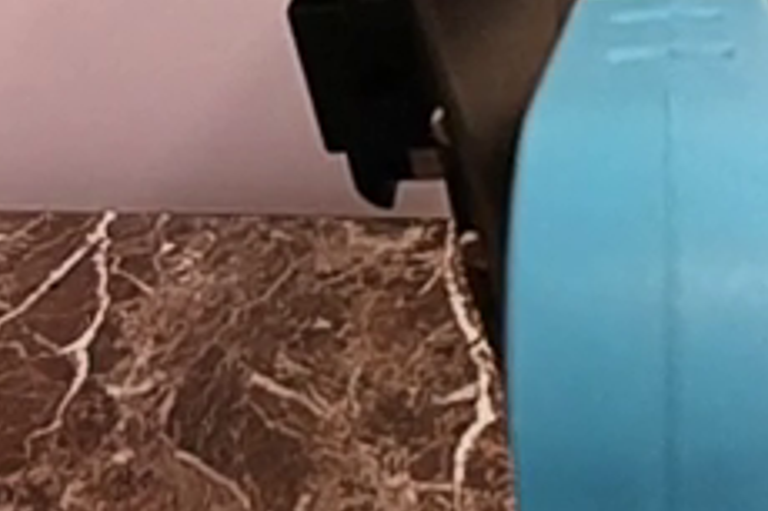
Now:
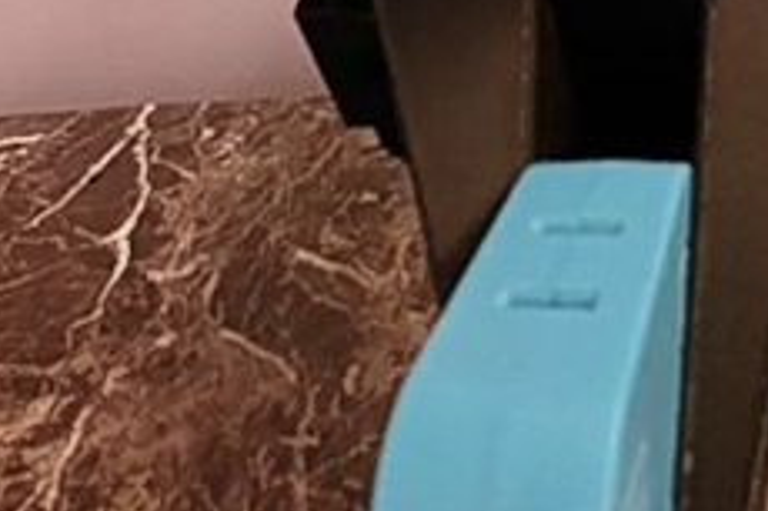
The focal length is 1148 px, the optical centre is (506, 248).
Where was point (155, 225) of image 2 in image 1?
[113, 338]
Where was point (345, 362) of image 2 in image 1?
[297, 490]
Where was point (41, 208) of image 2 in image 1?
[2, 312]
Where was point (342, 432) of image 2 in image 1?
out of view
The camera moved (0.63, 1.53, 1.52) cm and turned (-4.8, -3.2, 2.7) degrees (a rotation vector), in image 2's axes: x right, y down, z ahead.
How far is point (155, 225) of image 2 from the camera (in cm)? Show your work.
Match in image 1: (113, 338)
Lens distortion: too large to triangulate
Depth by eye ≈ 45.2 cm
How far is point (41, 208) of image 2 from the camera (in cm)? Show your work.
Match in image 1: (2, 312)
Lens distortion: too large to triangulate
Depth by eye ≈ 47.0 cm
